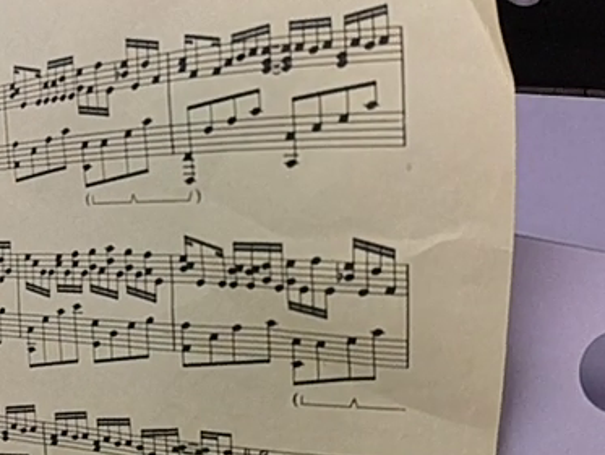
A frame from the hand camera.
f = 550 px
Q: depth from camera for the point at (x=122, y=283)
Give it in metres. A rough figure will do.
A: About 0.13 metres
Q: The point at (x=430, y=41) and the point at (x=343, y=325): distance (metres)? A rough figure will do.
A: About 0.06 metres
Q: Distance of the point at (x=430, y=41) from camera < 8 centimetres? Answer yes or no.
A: No
